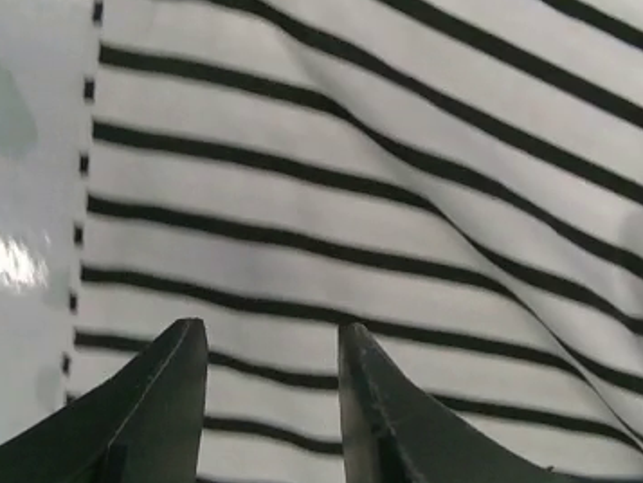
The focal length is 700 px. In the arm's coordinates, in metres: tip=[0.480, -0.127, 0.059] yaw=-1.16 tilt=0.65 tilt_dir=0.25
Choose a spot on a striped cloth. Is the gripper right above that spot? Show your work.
Striped cloth: pixel (487, 71)
Where the gripper would land: (257, 280)
Error right in the image ≈ 0.061 m
Error up in the image ≈ 0.056 m
Image right, in the arm's axes = (cos(yaw), sin(yaw)) = (cos(-1.16), sin(-1.16)) = (0.399, -0.917)
Image up, in the arm's axes = (-sin(yaw), cos(yaw)) = (0.917, 0.399)
Move = error right × image right + error up × image up = 0.061 × (0.399, -0.917) + 0.056 × (0.917, 0.399) = (0.076, -0.034) m
Target = tip + move = (0.480, -0.127) + (0.076, -0.034) = (0.556, -0.161) m
Length of the move = √(0.076² + (-0.034)²) = 0.083 m
Lined up (within 0.02 m)? 0.083 ≥ 0.02, so no
